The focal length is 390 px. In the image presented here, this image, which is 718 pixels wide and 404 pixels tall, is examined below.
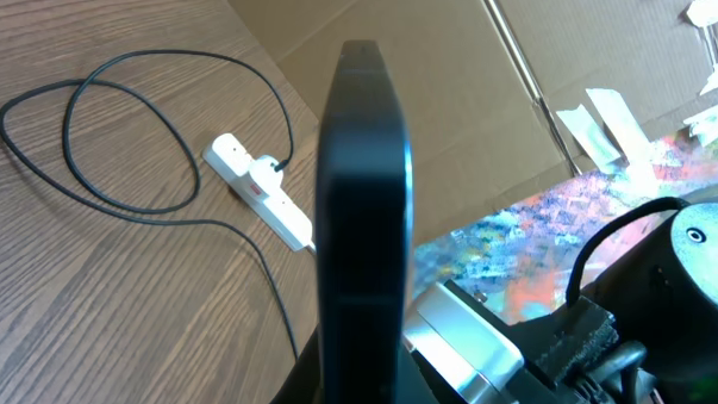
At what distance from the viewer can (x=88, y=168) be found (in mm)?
393

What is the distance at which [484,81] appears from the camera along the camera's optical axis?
82.4 cm

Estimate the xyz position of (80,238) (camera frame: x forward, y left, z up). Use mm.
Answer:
(354, 256, -34)

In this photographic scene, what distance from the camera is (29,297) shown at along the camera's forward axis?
304mm

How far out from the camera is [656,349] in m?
0.15

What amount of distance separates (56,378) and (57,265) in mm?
92

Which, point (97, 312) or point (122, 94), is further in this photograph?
point (122, 94)

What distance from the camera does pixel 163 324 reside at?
382 mm

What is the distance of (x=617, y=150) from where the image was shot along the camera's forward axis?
0.86m

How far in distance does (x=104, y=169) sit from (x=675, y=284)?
47.2 cm

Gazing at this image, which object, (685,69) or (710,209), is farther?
(685,69)

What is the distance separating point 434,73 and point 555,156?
34.4cm

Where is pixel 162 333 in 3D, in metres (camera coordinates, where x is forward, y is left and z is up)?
(0.377, 0.192, -0.128)

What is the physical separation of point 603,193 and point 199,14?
38.22 inches

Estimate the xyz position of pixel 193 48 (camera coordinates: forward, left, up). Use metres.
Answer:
(0.636, 0.272, 0.253)

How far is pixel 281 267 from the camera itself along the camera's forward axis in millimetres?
566

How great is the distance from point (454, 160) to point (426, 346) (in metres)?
0.83

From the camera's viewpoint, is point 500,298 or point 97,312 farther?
point 500,298

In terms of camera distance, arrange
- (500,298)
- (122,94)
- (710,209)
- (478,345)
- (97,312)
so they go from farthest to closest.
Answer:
(500,298) > (122,94) > (97,312) > (710,209) > (478,345)

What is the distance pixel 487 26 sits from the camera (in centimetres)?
77.0

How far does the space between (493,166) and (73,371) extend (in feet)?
2.79

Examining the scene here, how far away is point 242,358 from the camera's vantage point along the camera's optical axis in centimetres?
43.9

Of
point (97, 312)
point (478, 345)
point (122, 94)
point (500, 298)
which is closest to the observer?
point (478, 345)
